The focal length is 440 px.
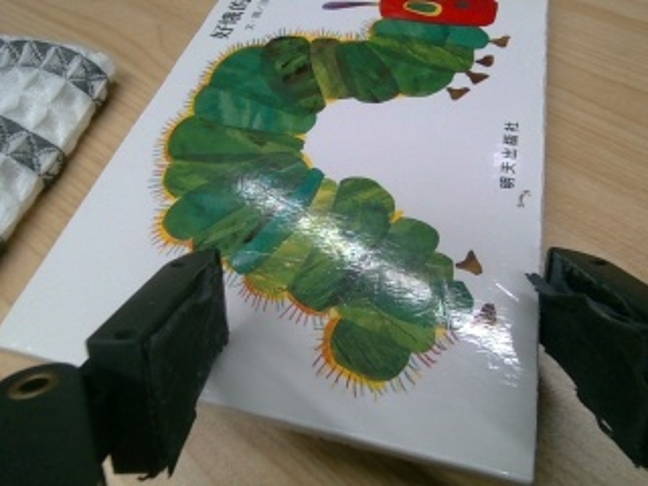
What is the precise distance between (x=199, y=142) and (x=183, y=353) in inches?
3.42

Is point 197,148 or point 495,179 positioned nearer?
point 495,179

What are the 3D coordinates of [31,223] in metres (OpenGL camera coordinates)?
(-0.098, 0.006, -0.152)

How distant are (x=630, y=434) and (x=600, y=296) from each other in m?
0.02

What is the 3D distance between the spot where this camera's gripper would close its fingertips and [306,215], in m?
0.02

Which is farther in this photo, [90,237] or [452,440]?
[90,237]

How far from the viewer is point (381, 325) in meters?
0.09

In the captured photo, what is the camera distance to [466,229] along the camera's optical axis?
10.1 centimetres

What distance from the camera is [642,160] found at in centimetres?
12.8

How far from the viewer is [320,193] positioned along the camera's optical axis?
0.382 feet

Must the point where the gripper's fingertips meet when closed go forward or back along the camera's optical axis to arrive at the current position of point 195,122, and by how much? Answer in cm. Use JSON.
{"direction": "forward", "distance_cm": 3.8}

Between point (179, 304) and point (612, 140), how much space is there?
0.447ft

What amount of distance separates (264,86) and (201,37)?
0.05m

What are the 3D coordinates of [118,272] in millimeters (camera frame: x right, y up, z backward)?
(-51, -7, -112)

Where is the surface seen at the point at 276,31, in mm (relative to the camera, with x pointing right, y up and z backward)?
(-19, 84, -174)

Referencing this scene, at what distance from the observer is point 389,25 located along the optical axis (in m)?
0.17

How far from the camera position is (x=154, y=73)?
0.18 m

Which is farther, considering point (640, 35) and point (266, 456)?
point (640, 35)

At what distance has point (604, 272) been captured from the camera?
0.08 meters

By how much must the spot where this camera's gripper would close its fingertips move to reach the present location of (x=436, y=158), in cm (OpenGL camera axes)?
(1.6, 2.9, -0.7)

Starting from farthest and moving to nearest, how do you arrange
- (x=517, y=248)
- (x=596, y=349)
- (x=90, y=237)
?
(x=90, y=237) → (x=517, y=248) → (x=596, y=349)

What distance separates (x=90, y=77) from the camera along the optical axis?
0.17m

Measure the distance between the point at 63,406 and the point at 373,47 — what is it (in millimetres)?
149

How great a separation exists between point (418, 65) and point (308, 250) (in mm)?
86

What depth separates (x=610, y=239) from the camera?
0.12 metres

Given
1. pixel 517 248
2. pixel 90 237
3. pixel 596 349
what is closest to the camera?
pixel 596 349

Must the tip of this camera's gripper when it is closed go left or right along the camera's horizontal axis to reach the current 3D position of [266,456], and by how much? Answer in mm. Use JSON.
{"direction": "left", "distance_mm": 28}
